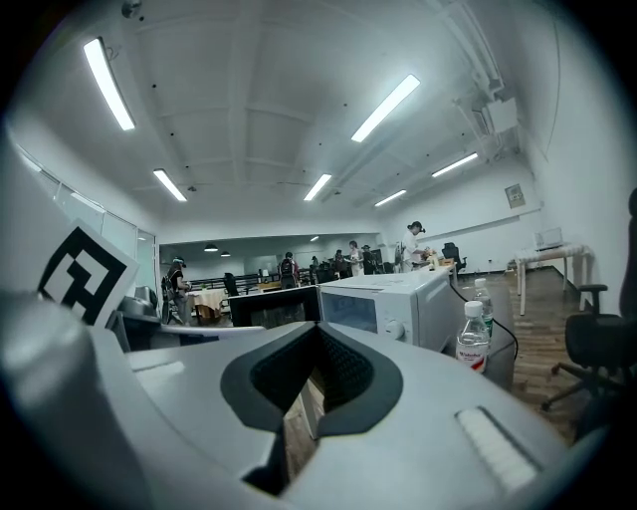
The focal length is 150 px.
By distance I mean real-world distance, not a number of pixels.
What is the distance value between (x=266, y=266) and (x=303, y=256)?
54.58 inches

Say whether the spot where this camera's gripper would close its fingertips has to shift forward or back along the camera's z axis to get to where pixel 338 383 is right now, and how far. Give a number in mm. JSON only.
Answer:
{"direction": "back", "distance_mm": 29}

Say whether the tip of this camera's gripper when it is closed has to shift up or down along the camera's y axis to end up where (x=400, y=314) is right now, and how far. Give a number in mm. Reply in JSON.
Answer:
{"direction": "down", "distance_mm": 82}

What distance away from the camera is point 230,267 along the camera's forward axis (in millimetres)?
4827

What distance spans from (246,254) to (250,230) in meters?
1.008

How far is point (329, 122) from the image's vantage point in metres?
2.510

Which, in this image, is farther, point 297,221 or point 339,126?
point 297,221

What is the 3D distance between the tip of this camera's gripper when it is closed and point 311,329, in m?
0.010

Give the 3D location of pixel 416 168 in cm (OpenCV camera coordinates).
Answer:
(297.8, -254.0, 384.0)

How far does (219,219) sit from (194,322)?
3055mm

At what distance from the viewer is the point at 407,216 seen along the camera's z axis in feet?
17.728

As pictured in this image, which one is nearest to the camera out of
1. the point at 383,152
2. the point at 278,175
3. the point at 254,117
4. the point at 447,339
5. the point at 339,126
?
the point at 447,339

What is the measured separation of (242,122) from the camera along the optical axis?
2.213m

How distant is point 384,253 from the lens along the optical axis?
19.752 ft

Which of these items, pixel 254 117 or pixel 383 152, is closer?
pixel 254 117

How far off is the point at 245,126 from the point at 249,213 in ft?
8.817

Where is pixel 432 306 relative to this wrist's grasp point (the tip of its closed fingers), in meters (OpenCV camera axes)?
(0.290, 0.086, 0.209)

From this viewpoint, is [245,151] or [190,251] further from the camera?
[190,251]

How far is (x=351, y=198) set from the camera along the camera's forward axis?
570.4cm

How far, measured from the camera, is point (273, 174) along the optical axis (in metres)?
4.007

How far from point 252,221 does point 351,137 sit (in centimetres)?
378.2

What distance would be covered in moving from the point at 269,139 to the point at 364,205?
4.521 m

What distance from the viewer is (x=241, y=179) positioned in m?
3.867

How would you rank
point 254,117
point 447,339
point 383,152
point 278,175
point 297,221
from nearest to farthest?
point 447,339 < point 254,117 < point 383,152 < point 278,175 < point 297,221

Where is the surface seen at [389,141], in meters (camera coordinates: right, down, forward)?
(1.631, -2.557, 2.887)

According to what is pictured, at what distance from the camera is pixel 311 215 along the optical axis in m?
5.311

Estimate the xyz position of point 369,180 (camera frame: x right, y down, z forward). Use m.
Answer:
(1.646, -2.328, 4.585)
